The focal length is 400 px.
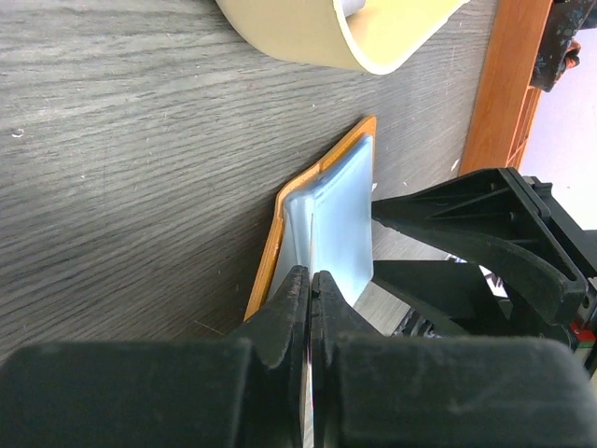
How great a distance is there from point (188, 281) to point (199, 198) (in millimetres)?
29

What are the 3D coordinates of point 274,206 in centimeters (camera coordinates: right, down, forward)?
(-1.0, -0.7, 16.6)

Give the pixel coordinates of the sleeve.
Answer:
(343, 215)

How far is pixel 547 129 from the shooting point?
0.64m

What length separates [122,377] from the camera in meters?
0.03

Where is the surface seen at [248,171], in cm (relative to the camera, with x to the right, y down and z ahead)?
(-1.8, -1.9, 14.6)

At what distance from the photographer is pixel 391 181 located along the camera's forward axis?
28.0 centimetres

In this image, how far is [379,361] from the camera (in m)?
0.03

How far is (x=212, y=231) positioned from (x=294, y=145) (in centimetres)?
5.2

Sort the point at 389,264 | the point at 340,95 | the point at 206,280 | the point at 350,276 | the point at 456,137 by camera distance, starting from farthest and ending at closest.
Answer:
1. the point at 456,137
2. the point at 389,264
3. the point at 350,276
4. the point at 340,95
5. the point at 206,280

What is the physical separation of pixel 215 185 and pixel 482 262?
0.14 m

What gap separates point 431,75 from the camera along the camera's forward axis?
288mm

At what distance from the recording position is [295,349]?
0.07 metres

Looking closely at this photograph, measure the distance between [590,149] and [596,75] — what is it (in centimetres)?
11.3

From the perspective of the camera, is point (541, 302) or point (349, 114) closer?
point (541, 302)

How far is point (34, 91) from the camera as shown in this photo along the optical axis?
82mm

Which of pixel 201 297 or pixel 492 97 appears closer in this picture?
pixel 201 297

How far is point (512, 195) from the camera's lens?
0.21 metres
